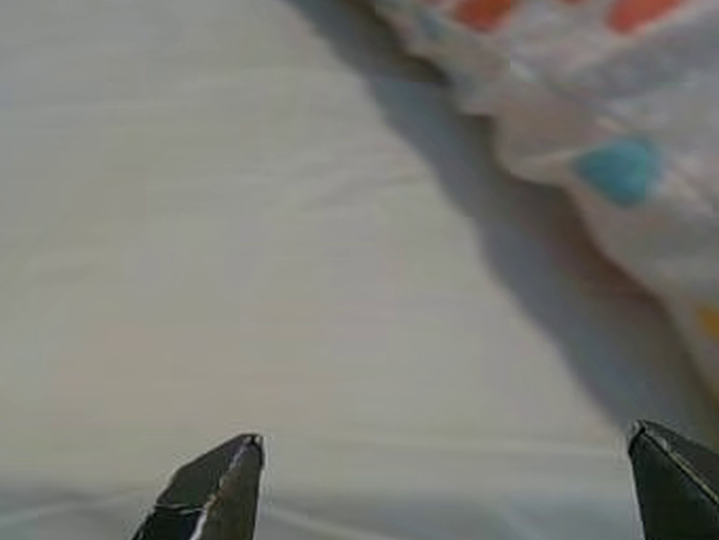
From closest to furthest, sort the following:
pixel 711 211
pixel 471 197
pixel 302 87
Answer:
pixel 711 211 < pixel 471 197 < pixel 302 87

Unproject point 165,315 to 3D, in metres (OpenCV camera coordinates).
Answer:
(-0.066, 0.016, 0.293)

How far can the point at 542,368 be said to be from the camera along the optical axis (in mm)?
263

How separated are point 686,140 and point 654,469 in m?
0.137

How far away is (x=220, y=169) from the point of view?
1.193ft

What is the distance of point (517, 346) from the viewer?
0.270 meters

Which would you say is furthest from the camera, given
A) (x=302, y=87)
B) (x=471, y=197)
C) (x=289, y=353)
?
(x=302, y=87)

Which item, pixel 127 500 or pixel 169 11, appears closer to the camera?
pixel 127 500

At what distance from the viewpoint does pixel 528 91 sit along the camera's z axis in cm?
27.7

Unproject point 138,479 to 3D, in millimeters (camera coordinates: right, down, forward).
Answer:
(-63, 60, 242)

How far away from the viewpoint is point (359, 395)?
26.0 cm

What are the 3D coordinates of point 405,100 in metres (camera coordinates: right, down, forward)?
(0.021, -0.078, 0.399)

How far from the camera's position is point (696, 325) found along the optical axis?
0.210 m

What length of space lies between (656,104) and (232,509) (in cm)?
17.6

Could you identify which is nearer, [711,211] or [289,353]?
[711,211]

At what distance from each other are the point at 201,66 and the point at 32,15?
13.2 cm

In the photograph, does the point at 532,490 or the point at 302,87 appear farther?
the point at 302,87

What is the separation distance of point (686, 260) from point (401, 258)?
12.0 centimetres

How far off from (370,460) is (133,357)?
3.48 inches

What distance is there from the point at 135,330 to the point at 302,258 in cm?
6.5

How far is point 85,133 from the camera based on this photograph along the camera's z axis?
39.4 centimetres

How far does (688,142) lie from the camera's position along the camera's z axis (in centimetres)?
21.7

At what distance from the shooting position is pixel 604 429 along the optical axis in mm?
243
